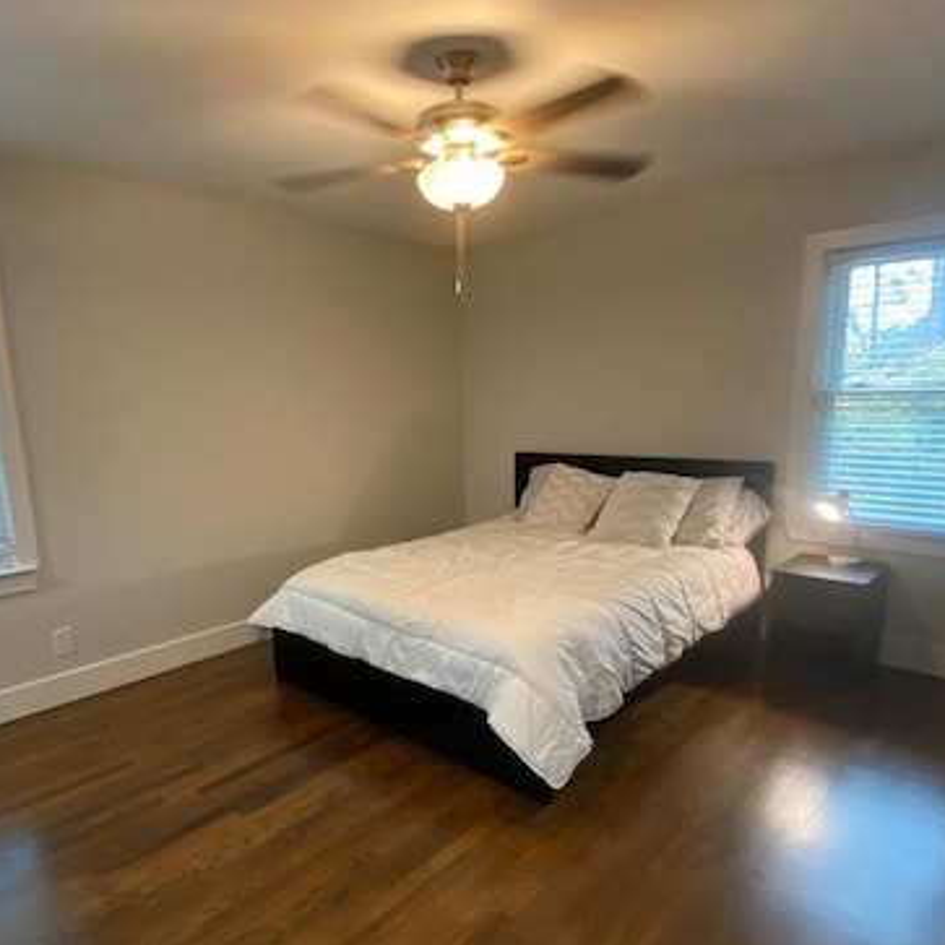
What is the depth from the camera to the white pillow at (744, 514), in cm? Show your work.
Edge pixels: (752, 489), (730, 547)
True size parallel to the image plane ≈ 32.2 cm
Apparent size = √((752 − 730)² + (547 − 489)²) = 62 px
Focal length ≈ 700 px
Depth = focal length × true size ÷ apparent size = 700 × 32.2 ÷ 62 = 363.5 cm
